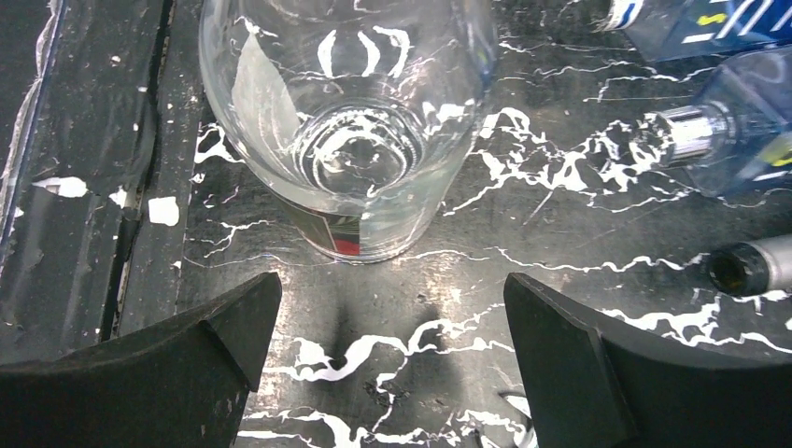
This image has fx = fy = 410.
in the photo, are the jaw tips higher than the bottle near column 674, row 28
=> no
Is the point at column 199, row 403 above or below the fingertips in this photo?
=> below
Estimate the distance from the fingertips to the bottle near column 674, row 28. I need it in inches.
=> 9.2 inches
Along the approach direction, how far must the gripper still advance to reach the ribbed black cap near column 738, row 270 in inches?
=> 1.3 inches
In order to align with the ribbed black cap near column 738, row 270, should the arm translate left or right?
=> right
